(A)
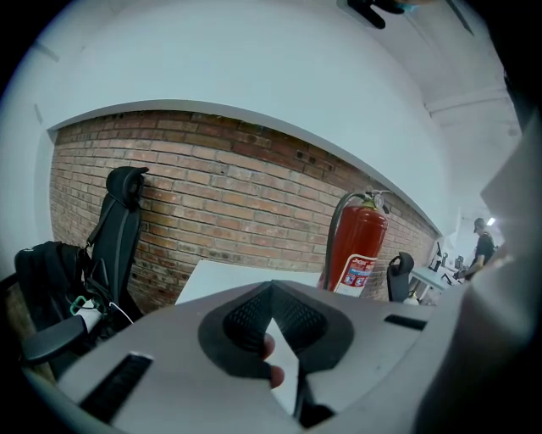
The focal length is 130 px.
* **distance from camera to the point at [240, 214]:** 23.7 in
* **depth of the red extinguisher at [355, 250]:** 10.3 in
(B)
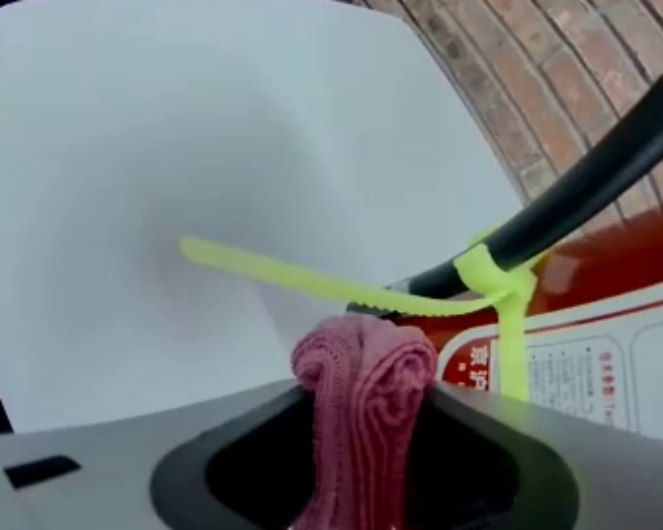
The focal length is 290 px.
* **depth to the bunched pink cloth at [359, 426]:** 3.4 in
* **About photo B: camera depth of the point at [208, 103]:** 8.5 in
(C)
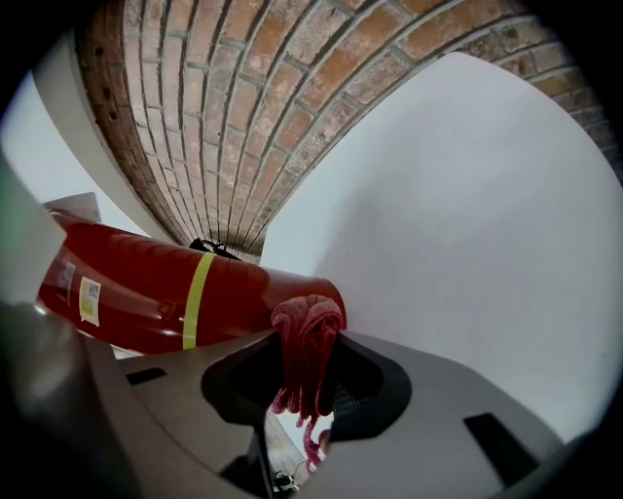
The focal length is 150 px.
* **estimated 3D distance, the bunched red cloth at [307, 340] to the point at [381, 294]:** 3.4 in
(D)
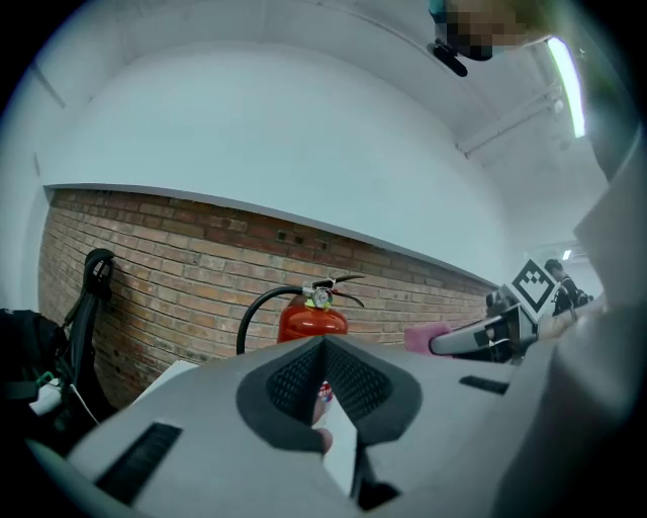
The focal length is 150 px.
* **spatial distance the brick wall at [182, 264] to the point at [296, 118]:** 32.0 in
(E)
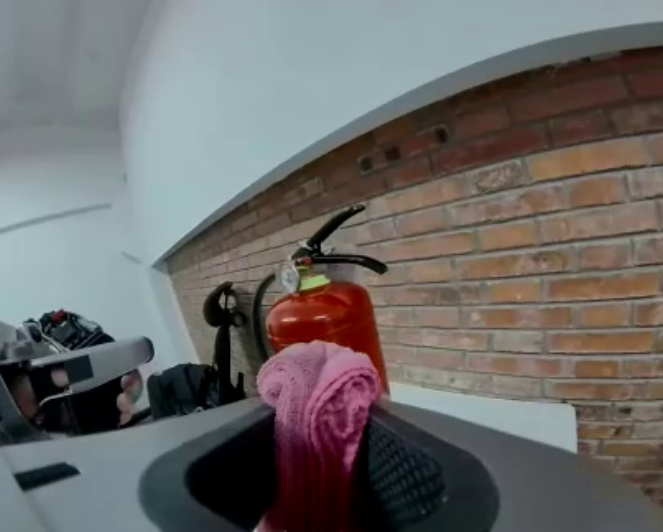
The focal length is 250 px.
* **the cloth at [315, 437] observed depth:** 3.3 in
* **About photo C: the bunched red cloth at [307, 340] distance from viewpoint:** 3.3 in
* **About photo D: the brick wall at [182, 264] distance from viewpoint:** 20.0 in
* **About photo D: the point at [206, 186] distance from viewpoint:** 17.1 in
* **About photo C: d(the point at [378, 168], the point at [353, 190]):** 1.8 in
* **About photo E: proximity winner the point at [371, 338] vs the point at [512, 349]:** the point at [371, 338]
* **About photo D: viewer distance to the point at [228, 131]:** 17.9 in
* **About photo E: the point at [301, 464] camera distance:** 3.2 in
